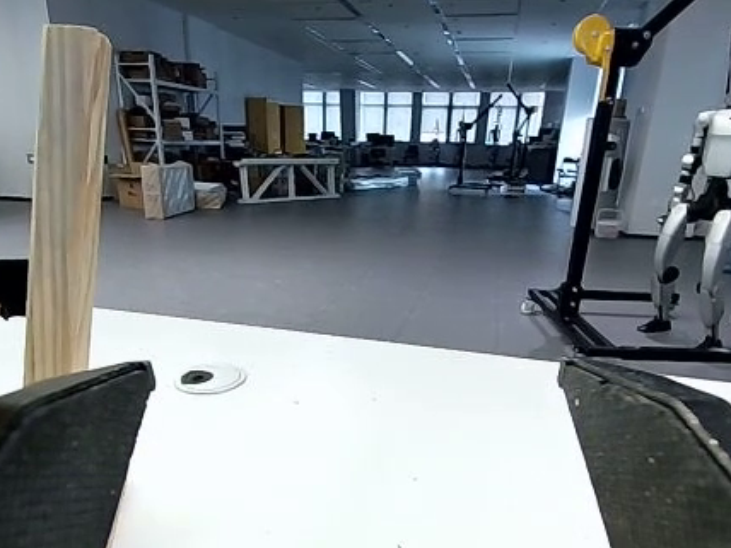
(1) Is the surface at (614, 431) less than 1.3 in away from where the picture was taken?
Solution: no
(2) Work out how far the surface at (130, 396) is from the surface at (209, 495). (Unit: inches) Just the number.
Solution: 9.0
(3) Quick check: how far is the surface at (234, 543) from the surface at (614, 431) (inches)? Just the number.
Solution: 9.0
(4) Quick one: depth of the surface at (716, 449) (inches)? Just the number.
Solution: 2.4
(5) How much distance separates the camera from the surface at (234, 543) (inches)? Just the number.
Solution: 9.8
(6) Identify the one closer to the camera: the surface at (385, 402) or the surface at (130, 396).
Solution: surface at (130, 396)
